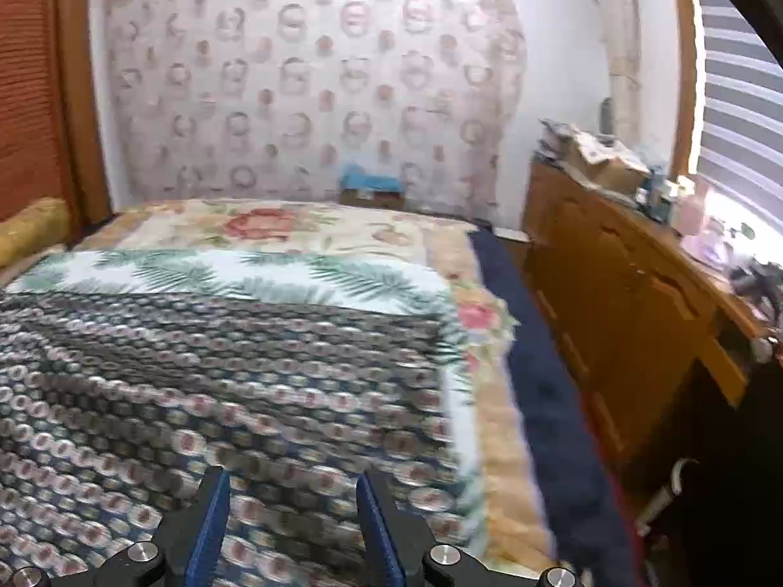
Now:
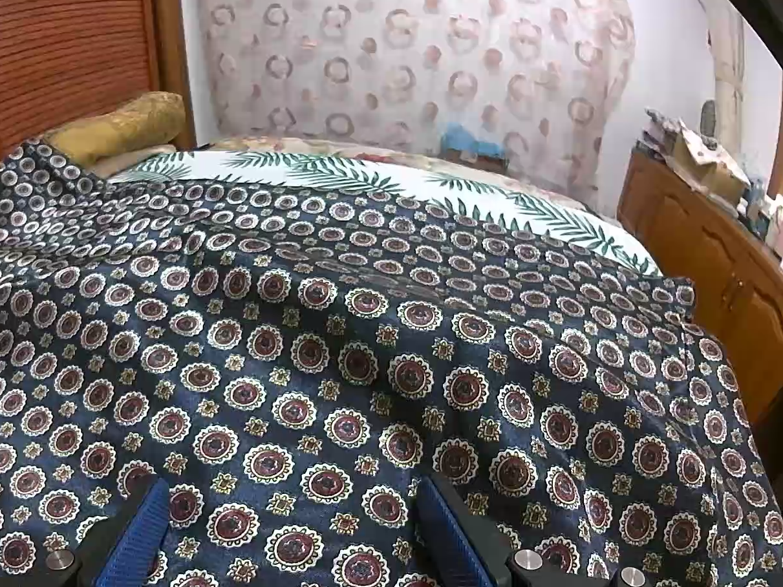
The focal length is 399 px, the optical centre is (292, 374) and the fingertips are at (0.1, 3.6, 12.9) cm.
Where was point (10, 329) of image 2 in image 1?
out of view
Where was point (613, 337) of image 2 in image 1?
[317, 384]
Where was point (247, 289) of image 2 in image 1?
[65, 385]
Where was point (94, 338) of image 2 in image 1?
out of view
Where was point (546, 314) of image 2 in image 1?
[261, 378]
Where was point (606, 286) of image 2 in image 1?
[340, 338]
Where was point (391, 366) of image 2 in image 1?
[141, 428]
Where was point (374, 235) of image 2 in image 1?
[165, 330]
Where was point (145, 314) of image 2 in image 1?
[17, 406]
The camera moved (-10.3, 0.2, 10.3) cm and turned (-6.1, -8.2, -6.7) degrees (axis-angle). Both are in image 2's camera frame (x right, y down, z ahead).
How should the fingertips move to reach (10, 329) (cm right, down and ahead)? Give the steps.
In image 1: out of view, so can't triangulate
Depth by eye ≈ 16.8 cm
Right of the camera ≈ -14.6 cm
Down from the camera ≈ -2.4 cm
From the fingertips = (right, down, depth) - fingertips = (-14.6, -2.4, 16.8) - (0.1, 3.6, 12.9) = (-14.7, -6.0, 3.9) cm
Between the fingers? no
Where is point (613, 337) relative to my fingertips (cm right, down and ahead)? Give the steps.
In image 1: (317, 384)
Lens distortion: too large to triangulate
Depth by eye ≈ 14.6 cm
Right of the camera ≈ 15.6 cm
Down from the camera ≈ -1.8 cm
From the fingertips = (right, down, depth) - fingertips = (15.6, -1.8, 14.6) - (0.1, 3.6, 12.9) = (15.5, -5.4, 1.7) cm
Between the fingers? no
